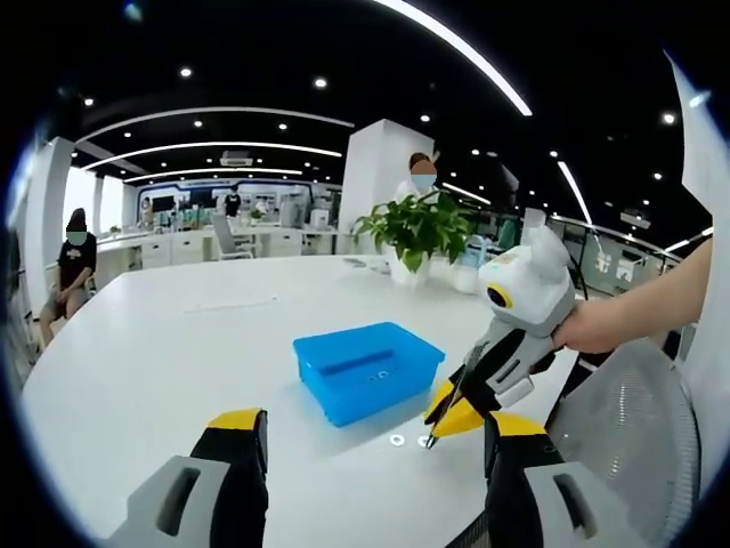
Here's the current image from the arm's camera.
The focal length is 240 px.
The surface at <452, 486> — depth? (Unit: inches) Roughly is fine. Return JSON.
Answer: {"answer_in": 7}
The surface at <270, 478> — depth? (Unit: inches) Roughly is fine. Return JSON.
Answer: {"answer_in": 6}
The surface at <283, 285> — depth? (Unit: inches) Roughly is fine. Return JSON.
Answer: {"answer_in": 27}
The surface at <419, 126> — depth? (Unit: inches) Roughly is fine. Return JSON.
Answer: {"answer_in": 113}
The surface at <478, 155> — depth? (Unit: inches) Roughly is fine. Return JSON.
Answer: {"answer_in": 132}
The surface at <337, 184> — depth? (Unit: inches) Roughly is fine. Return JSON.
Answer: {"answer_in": 193}
